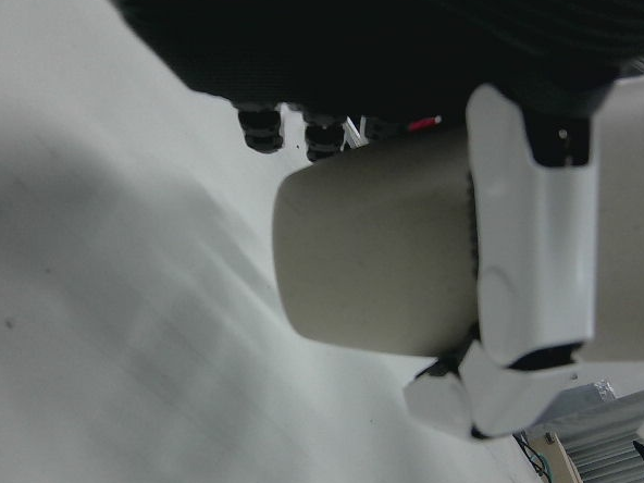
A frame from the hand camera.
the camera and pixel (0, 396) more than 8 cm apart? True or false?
True.
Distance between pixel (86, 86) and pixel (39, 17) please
Roughly 3.4 cm.
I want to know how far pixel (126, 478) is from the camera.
Roughly 16.6 cm.
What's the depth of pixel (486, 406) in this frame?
Roughly 9.4 cm.
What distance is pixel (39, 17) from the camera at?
Roughly 22.7 cm.
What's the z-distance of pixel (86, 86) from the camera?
Roughly 23.6 cm.
